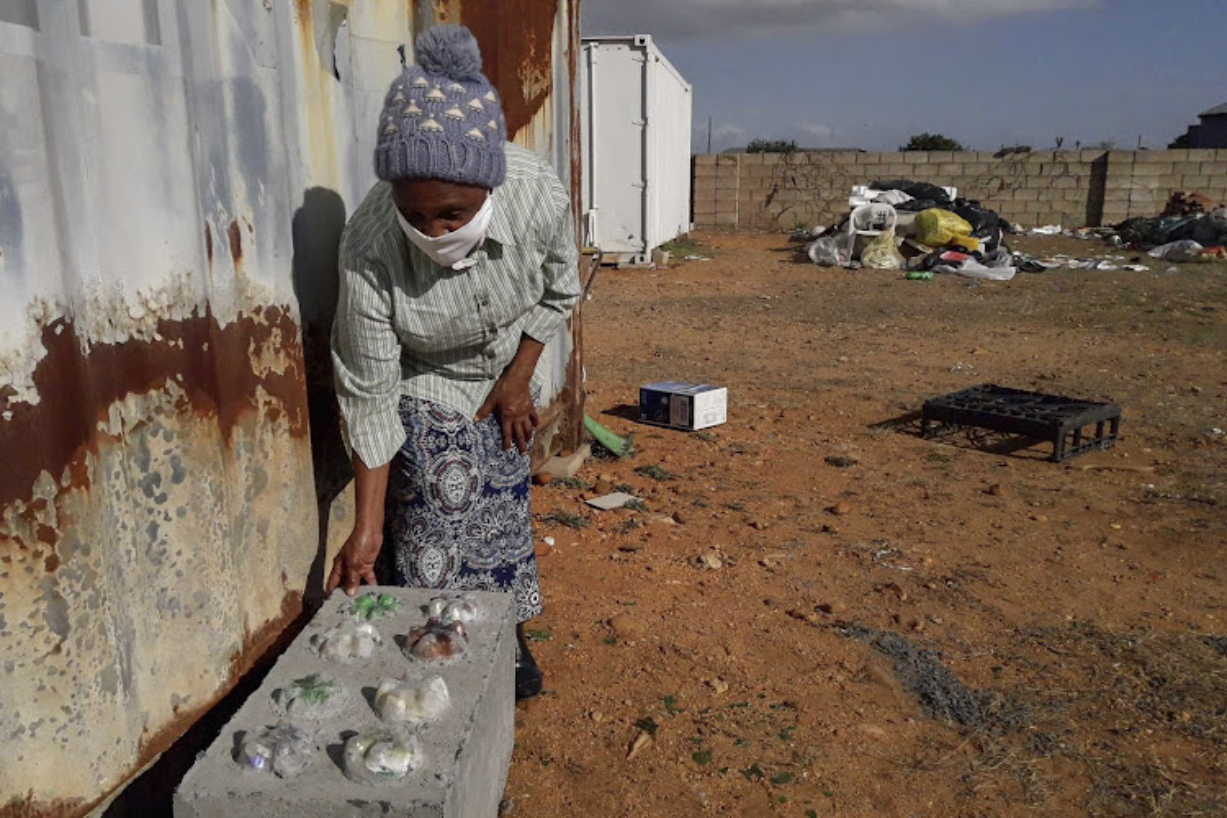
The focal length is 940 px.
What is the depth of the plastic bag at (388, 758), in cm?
160.2
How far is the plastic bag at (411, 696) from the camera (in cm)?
175.6
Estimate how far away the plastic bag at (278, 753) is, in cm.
160.0
